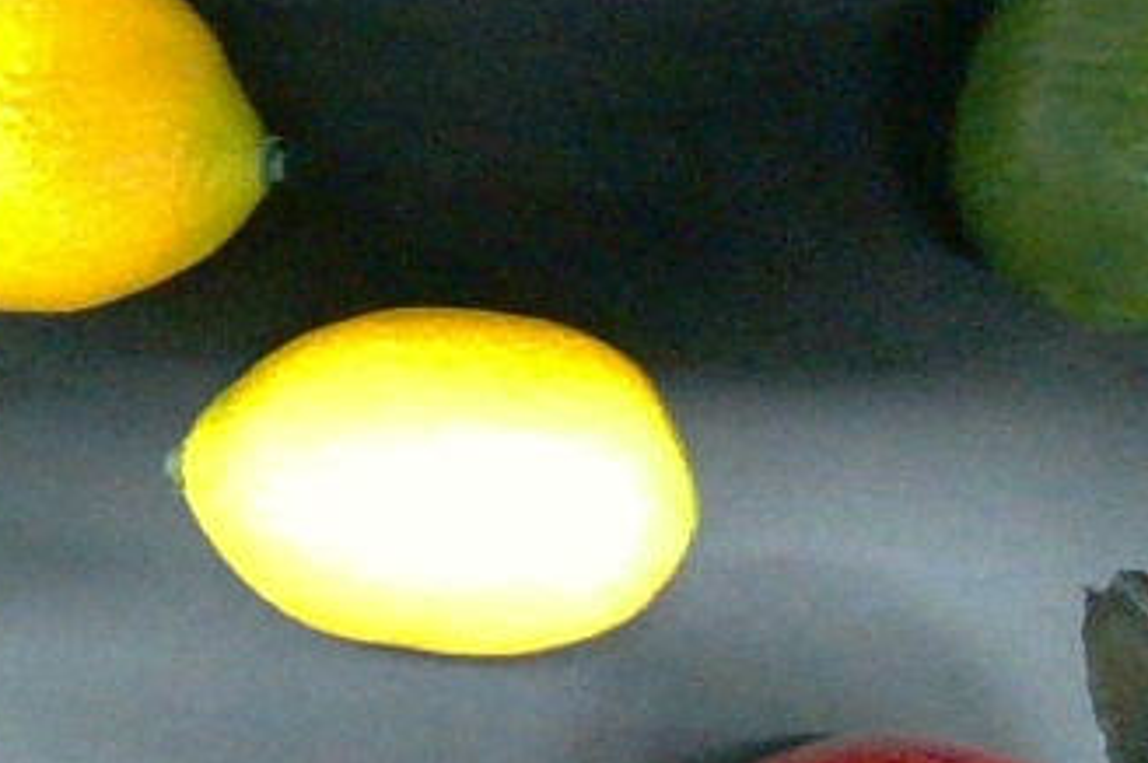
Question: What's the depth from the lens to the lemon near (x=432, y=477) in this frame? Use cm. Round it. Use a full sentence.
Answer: In camera coordinates, the lemon near (x=432, y=477) has a depth of 21 cm.

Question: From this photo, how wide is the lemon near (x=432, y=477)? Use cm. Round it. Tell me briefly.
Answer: For the lemon near (x=432, y=477), the width is 5 cm.

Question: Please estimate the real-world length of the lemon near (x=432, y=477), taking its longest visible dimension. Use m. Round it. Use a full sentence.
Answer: In real life, the lemon near (x=432, y=477) is about 0.08 m long.

